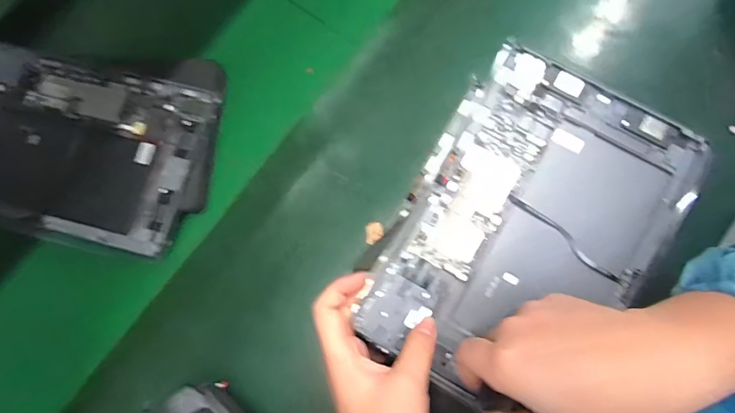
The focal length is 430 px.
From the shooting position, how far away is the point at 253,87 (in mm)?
460

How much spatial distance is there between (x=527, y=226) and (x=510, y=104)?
9.7 centimetres

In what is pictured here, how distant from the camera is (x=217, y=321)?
0.396 m

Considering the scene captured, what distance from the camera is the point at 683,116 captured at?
0.434 metres

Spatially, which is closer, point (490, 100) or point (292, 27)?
point (490, 100)

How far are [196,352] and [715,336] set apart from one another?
1.274 ft

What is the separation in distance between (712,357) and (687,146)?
0.539ft

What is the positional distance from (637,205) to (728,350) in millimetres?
123

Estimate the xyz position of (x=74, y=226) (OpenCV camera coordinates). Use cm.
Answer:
(-26.5, 1.9, 41.5)

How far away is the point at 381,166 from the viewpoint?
420mm

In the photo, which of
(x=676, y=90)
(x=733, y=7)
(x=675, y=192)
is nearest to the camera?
(x=675, y=192)

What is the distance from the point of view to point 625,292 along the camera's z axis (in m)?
0.295

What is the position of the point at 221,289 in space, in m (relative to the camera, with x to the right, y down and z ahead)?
(-0.131, 0.076, 0.401)

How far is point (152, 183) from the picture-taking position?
0.414m

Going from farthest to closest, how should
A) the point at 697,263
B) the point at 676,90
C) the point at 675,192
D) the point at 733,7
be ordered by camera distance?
the point at 676,90 → the point at 733,7 → the point at 675,192 → the point at 697,263

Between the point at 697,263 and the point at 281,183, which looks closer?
the point at 697,263

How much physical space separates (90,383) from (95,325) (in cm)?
5.4

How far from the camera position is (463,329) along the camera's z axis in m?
0.308

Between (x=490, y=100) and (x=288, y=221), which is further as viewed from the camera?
(x=288, y=221)

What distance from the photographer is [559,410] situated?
8.67 inches

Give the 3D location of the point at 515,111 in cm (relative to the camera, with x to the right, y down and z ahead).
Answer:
(11.7, -7.4, 33.2)

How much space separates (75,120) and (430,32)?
35.4 centimetres

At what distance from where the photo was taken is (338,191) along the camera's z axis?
413mm
